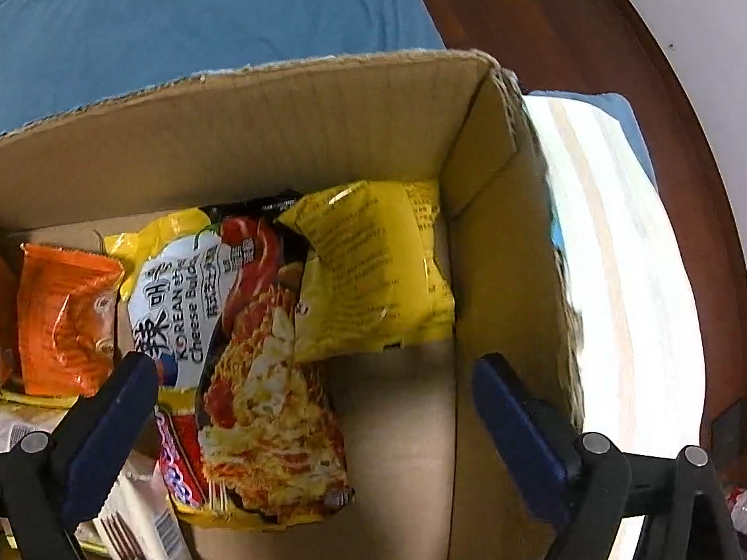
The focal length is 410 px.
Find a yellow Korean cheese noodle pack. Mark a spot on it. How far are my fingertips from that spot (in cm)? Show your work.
Where the fingertips would meet: at (316, 353), depth ~ 12.9 cm
Yellow Korean cheese noodle pack: at (376, 290), depth ~ 17.6 cm
Forward = object depth - fingertip depth = 17.6 - 12.9 = 4.7 cm
Right of the fingertips ~ 2.7 cm
Down from the fingertips ~ -1.5 cm
Distance = sqrt(forward**2 + right**2 + down**2) = sqrt(4.7**2 + 2.7**2 + (-1.5)**2) = 5.6 cm
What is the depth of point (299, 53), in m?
0.702
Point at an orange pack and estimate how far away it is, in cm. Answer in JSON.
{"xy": [69, 290], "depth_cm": 20.5}
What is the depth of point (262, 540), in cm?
19.6
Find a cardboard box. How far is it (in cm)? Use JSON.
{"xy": [435, 552], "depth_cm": 18.3}
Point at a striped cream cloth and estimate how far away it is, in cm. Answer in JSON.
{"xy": [640, 364], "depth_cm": 18.3}
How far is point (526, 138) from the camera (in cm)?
10.9
